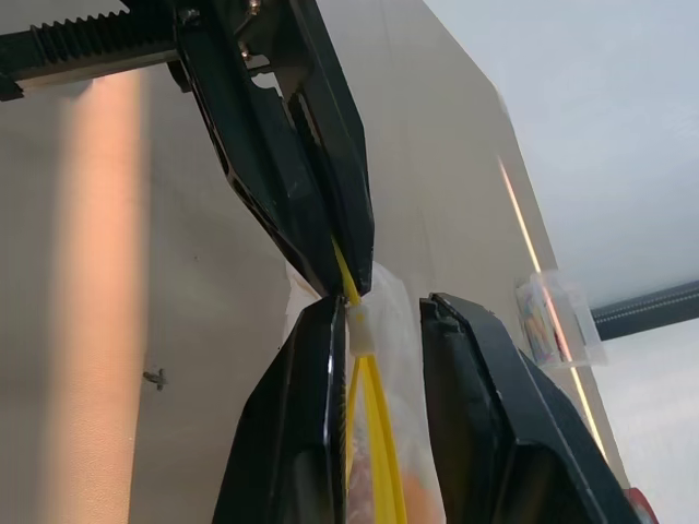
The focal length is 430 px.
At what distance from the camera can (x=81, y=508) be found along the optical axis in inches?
4.73

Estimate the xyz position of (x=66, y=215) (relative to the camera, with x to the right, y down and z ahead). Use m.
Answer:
(-0.096, -0.016, 0.145)

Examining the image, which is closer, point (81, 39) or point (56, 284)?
point (81, 39)

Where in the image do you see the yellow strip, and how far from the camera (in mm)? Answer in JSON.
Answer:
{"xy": [345, 274], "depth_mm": 102}

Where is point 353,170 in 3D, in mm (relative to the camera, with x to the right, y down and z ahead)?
(2, -22, 101)

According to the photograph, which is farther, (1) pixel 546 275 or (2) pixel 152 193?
(1) pixel 546 275

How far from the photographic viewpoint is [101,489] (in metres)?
0.125

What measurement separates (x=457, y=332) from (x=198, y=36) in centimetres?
8.6

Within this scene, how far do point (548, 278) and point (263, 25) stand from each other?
16.69 inches

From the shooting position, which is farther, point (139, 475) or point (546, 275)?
point (546, 275)

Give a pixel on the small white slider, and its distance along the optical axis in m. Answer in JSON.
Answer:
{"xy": [359, 330], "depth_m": 0.094}

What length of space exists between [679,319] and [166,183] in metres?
0.879

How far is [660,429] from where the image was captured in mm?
663

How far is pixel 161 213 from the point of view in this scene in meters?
0.172

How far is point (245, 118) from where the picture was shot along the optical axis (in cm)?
9.8

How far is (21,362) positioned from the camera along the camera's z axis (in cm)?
12.2

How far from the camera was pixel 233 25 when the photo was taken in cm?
9.9

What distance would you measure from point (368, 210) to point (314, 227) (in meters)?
0.015

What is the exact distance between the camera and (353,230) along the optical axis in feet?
0.337
